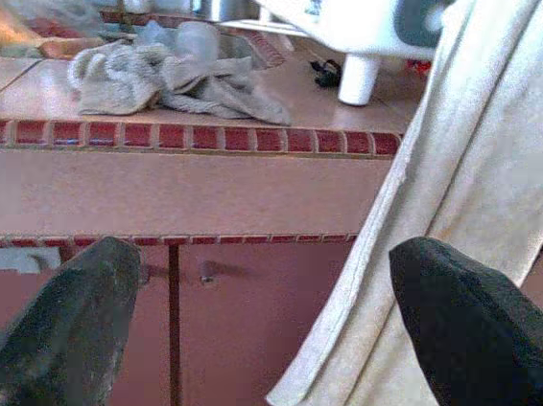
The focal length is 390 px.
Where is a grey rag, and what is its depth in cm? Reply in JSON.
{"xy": [119, 78], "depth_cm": 26.7}
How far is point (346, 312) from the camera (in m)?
0.32
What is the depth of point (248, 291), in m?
0.39
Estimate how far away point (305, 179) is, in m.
0.26
